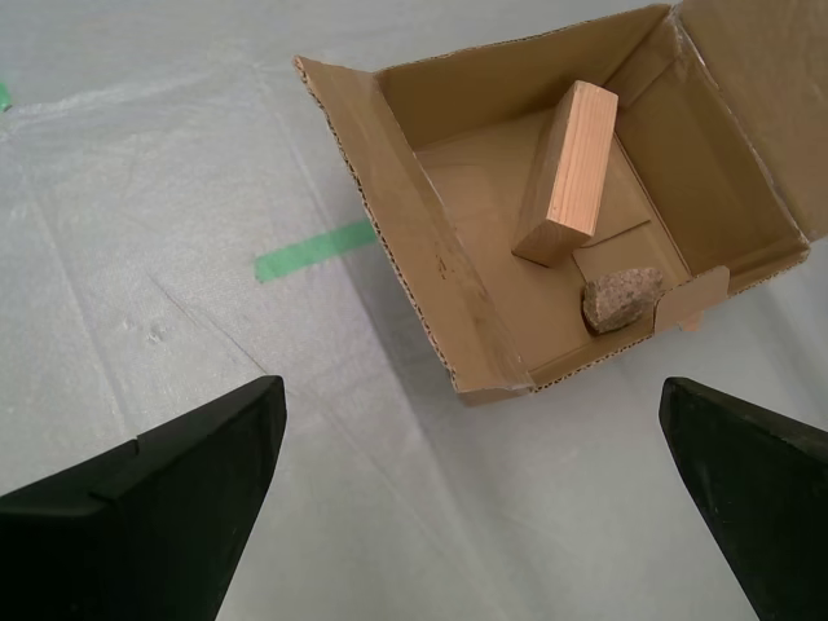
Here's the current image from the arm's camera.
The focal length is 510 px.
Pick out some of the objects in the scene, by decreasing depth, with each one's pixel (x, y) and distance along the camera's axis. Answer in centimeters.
1. brown rock: [611, 302], 38.3 cm
2. cardboard box: [717, 180], 38.0 cm
3. green tape strip: [317, 249], 37.2 cm
4. wooden block: [558, 215], 34.3 cm

